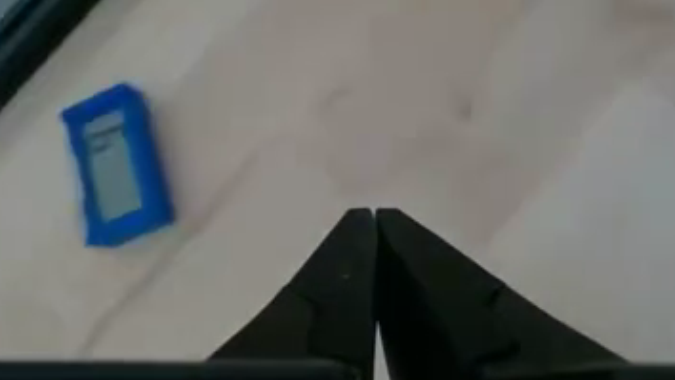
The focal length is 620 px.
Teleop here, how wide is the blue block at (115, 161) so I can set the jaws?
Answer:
Around 1.4 inches across.
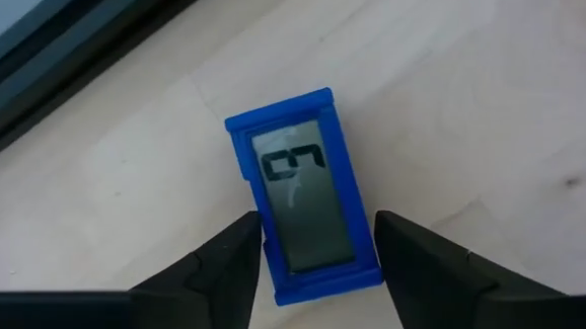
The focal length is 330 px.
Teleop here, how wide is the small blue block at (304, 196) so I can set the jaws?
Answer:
Around 1.2 inches across.
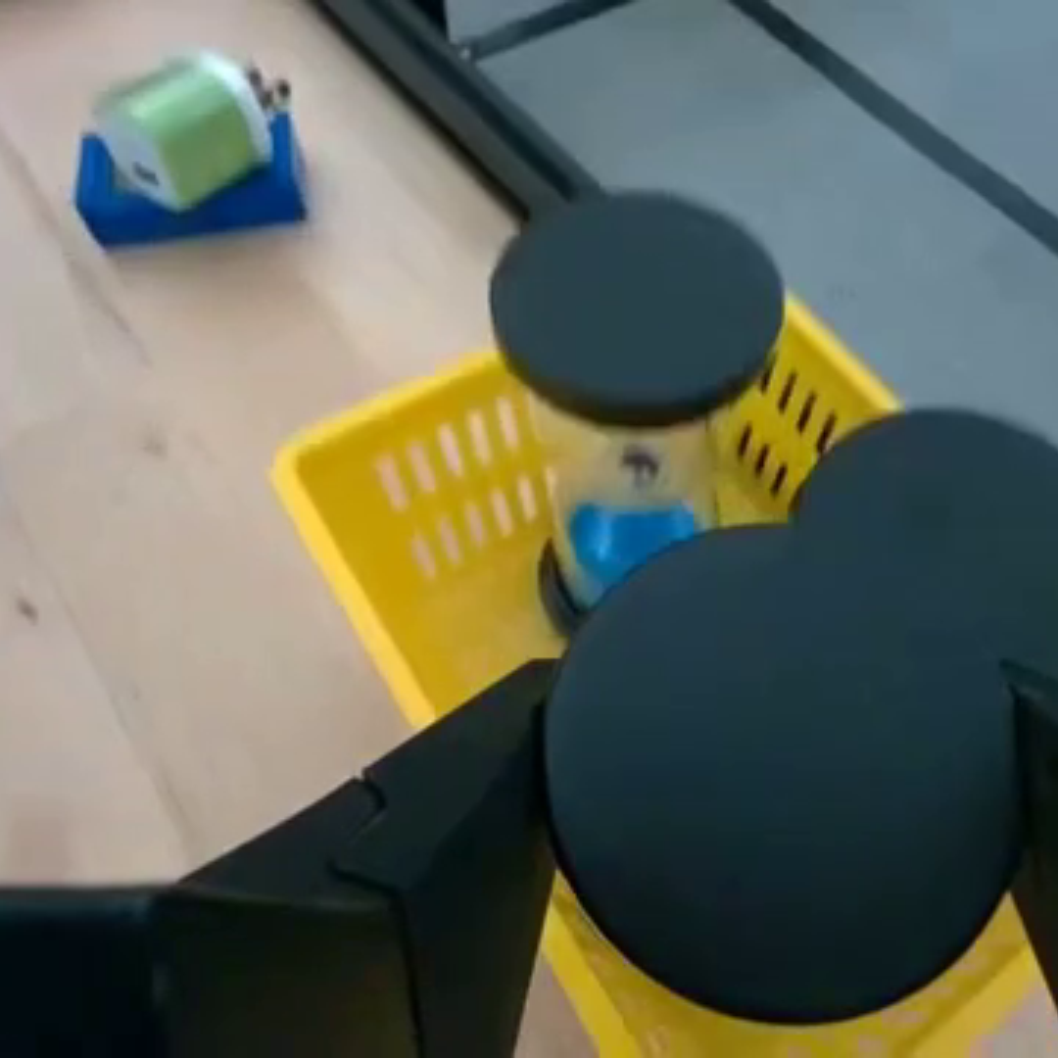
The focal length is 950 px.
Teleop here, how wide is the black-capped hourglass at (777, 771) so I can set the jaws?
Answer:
Around 1.7 inches across.
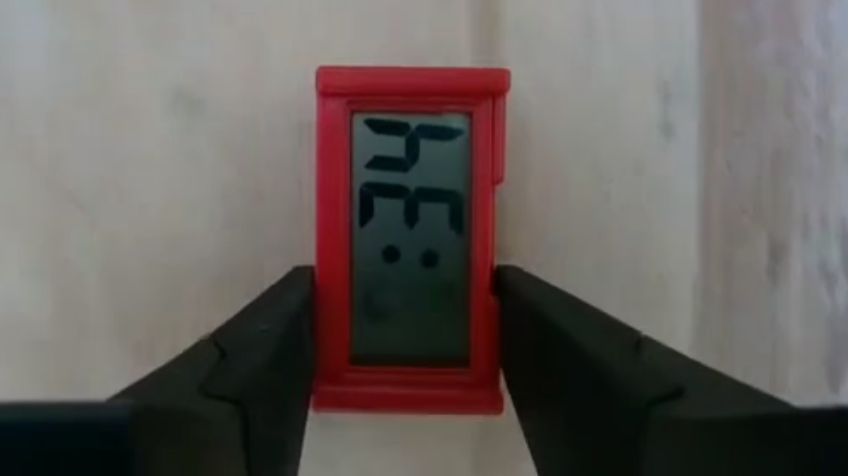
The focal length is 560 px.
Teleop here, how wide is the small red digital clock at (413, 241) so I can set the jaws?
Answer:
Around 1.2 inches across.
